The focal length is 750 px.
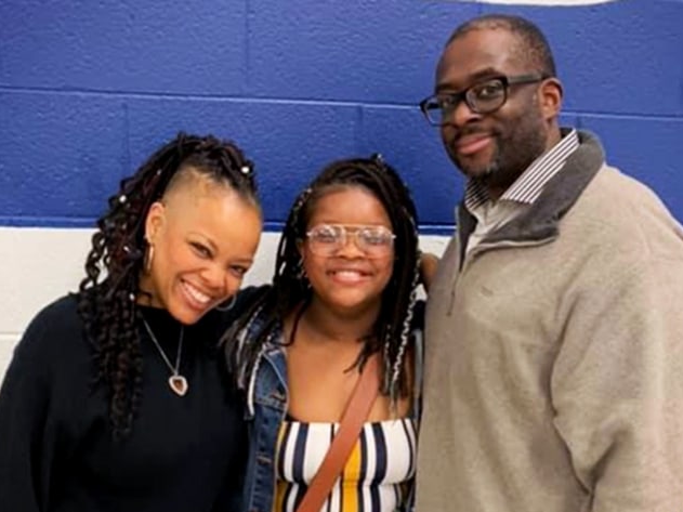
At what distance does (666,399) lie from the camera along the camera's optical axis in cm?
114

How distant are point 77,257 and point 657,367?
3.92ft

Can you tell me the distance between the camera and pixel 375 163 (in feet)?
5.10

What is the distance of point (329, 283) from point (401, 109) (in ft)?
1.74

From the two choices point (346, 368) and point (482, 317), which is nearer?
point (482, 317)

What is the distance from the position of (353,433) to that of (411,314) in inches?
11.0

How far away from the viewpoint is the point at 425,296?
1.65 m

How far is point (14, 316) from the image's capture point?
5.37ft

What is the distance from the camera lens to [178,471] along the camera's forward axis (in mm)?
1300

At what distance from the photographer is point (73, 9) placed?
157 centimetres

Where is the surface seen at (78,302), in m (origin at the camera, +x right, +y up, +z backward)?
(-0.46, -0.08, -1.29)

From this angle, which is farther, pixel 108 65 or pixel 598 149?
pixel 108 65

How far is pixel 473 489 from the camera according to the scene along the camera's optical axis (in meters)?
1.32

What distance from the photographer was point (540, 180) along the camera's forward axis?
1.30 metres

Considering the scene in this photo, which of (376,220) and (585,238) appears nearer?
(585,238)

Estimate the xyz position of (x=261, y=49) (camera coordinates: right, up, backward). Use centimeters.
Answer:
(-18, 46, -167)

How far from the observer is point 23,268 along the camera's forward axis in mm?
1628

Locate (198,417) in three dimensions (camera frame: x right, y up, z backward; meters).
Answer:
(-0.26, -0.29, -1.34)

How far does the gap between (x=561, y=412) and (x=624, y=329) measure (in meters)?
0.17

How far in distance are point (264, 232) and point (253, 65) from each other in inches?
14.9

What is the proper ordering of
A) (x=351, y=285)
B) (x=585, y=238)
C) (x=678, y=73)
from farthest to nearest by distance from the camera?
(x=678, y=73)
(x=351, y=285)
(x=585, y=238)

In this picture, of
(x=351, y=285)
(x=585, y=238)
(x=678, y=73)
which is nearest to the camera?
(x=585, y=238)

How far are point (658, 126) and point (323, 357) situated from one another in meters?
1.03
